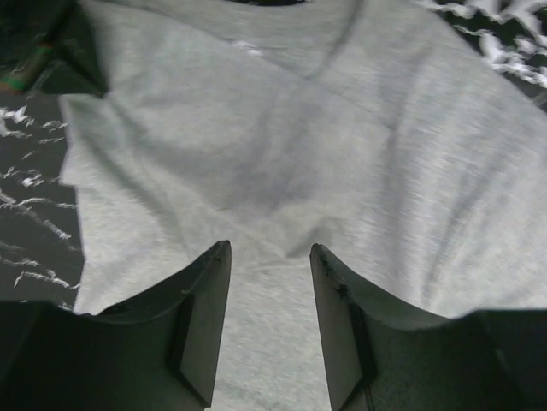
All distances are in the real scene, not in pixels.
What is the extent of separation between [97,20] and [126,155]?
0.323 feet

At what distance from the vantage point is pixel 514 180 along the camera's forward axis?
0.694 feet

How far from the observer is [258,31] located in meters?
0.22

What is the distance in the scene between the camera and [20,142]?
284 mm

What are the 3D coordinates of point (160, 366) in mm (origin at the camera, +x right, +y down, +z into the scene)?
(-22, 30, 62)

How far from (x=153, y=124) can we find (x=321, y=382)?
0.818 ft

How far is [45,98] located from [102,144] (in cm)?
6.1

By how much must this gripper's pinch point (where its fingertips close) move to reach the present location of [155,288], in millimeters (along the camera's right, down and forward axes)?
(-31, 3, -56)

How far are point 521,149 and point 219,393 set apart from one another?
0.31m

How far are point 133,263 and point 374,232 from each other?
7.98 inches

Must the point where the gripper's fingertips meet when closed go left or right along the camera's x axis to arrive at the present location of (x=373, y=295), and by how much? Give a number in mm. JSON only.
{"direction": "right", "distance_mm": 28}

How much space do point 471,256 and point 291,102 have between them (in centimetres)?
16.3

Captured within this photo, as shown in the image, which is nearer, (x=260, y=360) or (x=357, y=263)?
(x=357, y=263)

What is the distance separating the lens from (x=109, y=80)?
0.25 meters

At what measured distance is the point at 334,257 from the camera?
125 mm

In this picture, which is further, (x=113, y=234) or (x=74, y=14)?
(x=113, y=234)

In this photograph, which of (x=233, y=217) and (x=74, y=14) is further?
(x=233, y=217)

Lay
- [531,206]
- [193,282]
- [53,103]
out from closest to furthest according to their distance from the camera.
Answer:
[193,282], [531,206], [53,103]

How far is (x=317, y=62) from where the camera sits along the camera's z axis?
0.22m

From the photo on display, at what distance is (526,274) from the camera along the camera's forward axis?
223 millimetres

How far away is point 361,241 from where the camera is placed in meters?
0.24

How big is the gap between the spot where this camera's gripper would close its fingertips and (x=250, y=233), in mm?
111

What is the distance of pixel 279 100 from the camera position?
22.9 cm

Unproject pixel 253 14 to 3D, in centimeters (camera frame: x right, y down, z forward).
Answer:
(-1.4, -12.9, 22.0)

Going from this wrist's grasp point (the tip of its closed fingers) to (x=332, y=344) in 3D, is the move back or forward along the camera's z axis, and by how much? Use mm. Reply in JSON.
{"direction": "back", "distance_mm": 46}

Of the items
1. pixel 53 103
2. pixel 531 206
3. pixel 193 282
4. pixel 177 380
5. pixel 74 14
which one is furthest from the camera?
pixel 53 103

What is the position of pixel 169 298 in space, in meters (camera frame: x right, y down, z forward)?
(-0.027, 0.023, 0.085)
